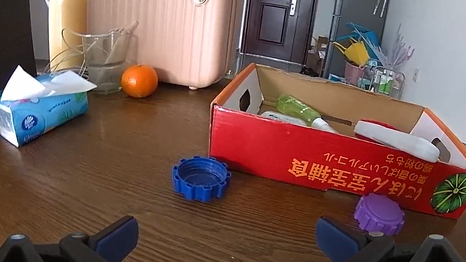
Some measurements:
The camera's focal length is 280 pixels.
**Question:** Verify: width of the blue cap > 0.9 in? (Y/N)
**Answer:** Y.

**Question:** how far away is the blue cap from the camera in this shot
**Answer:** 10.4 in.

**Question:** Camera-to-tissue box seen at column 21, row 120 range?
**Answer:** 10.8 in.

